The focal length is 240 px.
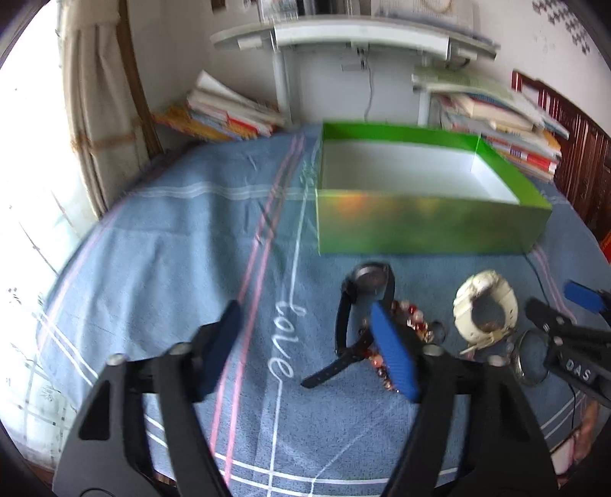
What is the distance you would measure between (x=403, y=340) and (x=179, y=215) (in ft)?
1.080

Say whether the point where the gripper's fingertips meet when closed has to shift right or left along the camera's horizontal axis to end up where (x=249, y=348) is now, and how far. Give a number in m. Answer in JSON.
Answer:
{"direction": "left", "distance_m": 0.044}

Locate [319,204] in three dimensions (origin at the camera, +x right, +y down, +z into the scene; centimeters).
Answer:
(1.1, -3.1, 18.7)

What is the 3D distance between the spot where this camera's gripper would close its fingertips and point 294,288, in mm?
79

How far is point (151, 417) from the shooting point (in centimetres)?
11.9

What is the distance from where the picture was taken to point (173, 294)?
212 mm

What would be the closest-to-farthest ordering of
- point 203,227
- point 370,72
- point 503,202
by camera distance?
point 503,202 < point 203,227 < point 370,72

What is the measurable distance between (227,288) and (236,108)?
39.3 cm

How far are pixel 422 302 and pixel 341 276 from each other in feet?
0.259

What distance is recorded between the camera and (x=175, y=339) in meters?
0.176

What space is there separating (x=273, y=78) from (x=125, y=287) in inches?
22.39

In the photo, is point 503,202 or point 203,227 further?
point 203,227

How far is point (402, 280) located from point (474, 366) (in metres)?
0.147

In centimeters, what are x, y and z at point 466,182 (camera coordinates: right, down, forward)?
(26.2, -9.7, 30.9)

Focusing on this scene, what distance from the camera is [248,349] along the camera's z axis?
0.555ft

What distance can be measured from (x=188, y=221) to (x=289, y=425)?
0.899 feet

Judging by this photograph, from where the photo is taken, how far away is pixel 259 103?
0.515 meters

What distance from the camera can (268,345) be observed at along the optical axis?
17.2 centimetres

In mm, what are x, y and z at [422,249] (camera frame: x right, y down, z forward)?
(117, 7, 213)

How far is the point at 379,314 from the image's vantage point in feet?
0.338

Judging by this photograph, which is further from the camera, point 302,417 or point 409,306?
point 409,306

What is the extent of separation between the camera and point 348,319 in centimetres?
17.8

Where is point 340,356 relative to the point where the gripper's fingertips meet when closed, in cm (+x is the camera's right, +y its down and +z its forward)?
(2.4, 4.0, 1.0)

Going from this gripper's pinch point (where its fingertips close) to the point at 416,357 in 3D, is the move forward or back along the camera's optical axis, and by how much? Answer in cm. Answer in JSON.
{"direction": "back", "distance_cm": 6.3}

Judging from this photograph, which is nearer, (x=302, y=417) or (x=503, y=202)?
(x=302, y=417)

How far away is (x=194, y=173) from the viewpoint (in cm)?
39.8

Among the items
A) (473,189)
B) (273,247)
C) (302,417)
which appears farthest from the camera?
(473,189)
